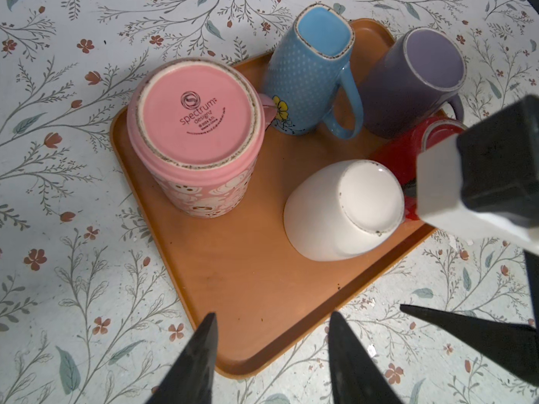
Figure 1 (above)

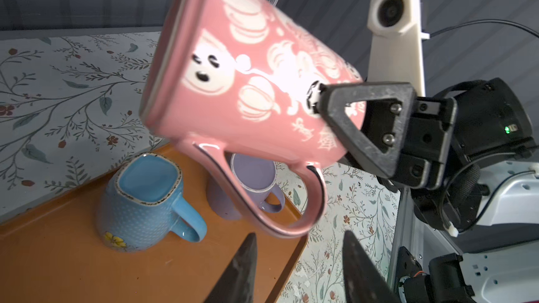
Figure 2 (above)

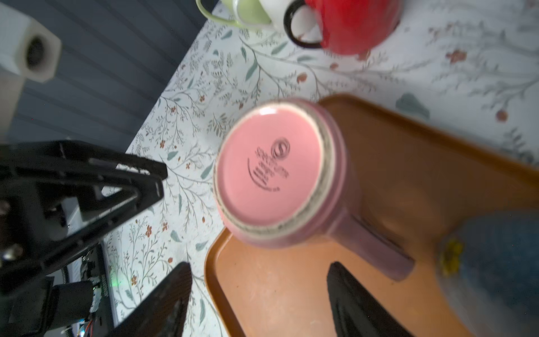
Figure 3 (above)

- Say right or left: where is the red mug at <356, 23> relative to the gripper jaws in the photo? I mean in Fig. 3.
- Right.
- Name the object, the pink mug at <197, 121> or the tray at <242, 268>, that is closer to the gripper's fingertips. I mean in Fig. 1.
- The pink mug.
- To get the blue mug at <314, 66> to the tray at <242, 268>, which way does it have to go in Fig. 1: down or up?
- Down.
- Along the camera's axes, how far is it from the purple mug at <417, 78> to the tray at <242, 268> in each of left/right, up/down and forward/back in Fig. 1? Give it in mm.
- Left: 168mm / down: 172mm / forward: 5mm.
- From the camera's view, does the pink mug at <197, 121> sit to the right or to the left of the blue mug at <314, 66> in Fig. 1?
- Left.
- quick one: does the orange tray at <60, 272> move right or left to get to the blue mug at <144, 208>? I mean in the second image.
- Right.
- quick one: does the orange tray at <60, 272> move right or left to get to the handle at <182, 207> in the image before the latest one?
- Right.
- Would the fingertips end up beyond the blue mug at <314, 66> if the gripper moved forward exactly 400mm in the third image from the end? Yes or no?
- Yes.
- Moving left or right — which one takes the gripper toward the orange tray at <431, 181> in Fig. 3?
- Right.
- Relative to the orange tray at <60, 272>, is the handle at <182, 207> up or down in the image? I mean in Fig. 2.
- Up.
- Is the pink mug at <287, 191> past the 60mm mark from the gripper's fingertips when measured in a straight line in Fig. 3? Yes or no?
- No.
